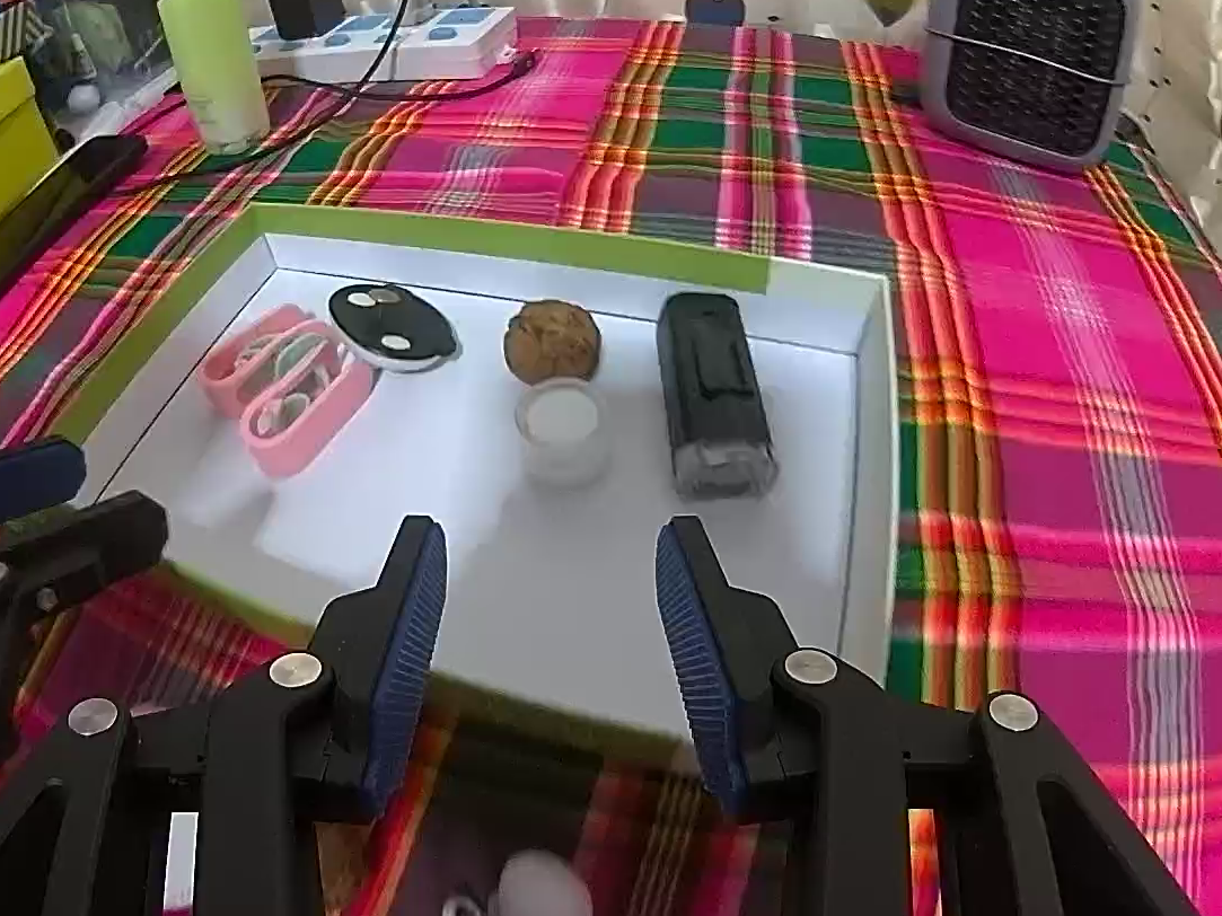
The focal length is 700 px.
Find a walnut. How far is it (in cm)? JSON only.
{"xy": [552, 341], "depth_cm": 20.8}
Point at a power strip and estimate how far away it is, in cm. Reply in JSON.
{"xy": [465, 40], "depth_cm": 39.7}
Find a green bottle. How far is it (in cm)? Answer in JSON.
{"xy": [201, 5], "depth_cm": 31.6}
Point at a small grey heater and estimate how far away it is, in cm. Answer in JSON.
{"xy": [1035, 9], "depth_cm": 24.4}
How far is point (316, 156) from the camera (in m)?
0.35
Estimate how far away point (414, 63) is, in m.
0.41
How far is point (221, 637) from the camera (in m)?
0.17
